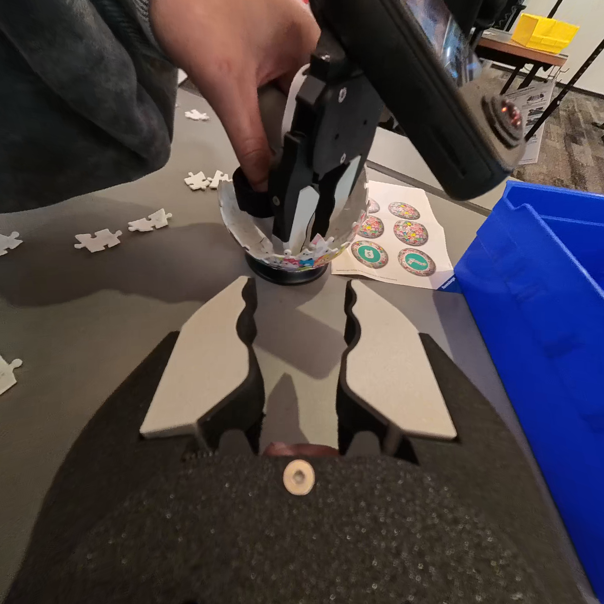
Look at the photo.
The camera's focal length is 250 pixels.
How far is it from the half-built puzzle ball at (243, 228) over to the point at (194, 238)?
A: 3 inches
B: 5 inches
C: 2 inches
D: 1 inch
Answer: A
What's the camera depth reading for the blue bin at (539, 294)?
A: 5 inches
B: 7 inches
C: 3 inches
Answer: B
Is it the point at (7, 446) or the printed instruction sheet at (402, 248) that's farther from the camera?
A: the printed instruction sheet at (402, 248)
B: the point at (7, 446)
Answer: A
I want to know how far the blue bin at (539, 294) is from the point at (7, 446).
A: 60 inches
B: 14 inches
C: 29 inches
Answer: B
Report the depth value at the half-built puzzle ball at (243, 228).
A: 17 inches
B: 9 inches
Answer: B
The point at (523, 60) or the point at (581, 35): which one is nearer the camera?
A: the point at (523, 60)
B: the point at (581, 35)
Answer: A
